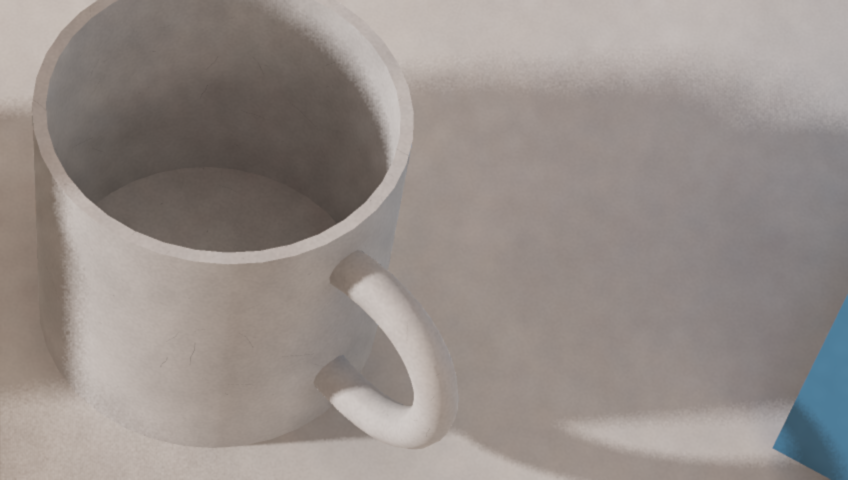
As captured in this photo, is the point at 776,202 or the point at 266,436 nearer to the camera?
the point at 266,436

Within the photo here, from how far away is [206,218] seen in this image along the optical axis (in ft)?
1.84

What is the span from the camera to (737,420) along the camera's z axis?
550 millimetres

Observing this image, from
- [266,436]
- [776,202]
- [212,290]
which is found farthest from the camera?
[776,202]

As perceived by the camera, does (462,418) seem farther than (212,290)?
Yes

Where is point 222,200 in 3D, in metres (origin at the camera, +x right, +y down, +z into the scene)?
(-0.052, -0.010, 0.565)

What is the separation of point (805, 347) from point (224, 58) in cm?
16.6

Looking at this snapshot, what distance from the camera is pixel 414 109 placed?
1.955 ft

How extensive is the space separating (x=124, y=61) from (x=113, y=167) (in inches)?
1.56

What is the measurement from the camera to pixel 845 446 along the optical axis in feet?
1.74

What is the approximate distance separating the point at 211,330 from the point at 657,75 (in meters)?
0.18

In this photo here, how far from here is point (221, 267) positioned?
46.6 centimetres

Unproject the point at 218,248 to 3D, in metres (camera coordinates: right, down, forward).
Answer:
(-0.052, 0.002, 0.556)

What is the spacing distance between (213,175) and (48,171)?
0.322 ft

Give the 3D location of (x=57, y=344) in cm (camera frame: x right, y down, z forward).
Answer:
(-8.7, 2.5, 52.5)

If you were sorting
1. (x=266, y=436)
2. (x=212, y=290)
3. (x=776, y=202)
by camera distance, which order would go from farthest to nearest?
(x=776, y=202)
(x=266, y=436)
(x=212, y=290)

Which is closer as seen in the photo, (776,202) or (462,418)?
(462,418)

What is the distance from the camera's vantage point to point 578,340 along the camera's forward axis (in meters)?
0.56

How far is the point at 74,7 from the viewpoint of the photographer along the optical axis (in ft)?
1.98

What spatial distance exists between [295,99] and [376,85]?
0.121 ft

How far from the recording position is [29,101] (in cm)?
58.1

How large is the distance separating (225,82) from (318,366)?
0.257 feet

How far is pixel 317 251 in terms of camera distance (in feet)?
1.55
